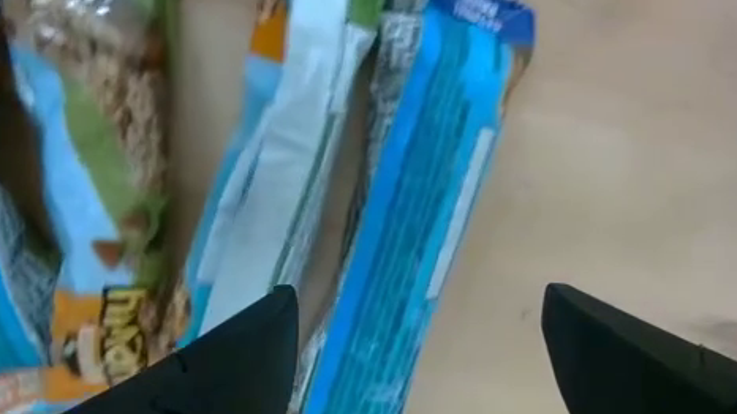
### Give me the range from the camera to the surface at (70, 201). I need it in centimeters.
12.0 cm

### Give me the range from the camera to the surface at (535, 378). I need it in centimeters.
15.3 cm

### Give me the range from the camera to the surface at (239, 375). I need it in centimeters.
7.0 cm

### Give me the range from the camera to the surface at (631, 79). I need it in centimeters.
13.3 cm

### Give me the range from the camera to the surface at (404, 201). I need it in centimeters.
12.2 cm

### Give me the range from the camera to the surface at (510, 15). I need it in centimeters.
12.2 cm

